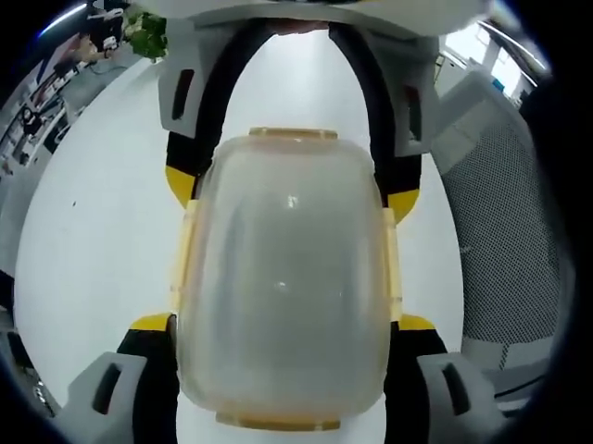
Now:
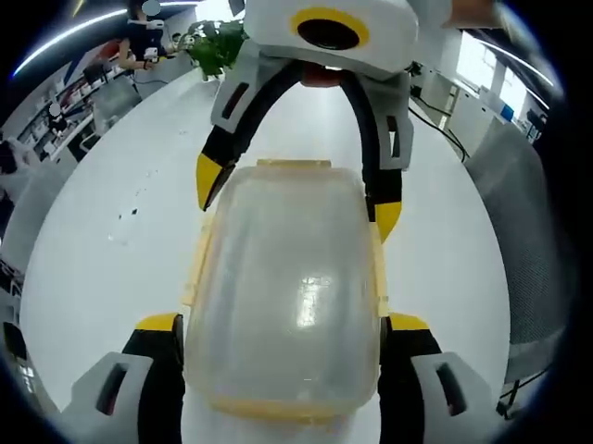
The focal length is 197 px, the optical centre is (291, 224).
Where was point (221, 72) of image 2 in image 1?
[167, 54]
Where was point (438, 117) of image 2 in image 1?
hidden
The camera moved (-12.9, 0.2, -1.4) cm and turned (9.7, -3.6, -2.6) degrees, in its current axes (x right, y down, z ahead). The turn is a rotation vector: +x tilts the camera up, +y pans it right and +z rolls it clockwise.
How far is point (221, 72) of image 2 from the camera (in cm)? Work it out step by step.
Same point in image 1: (167, 54)
Lens distortion: too large to triangulate
Estimated depth ≈ 49.6 cm
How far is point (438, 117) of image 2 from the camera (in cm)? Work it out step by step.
Same point in image 1: hidden, so can't triangulate
Estimated depth ≈ 215.3 cm
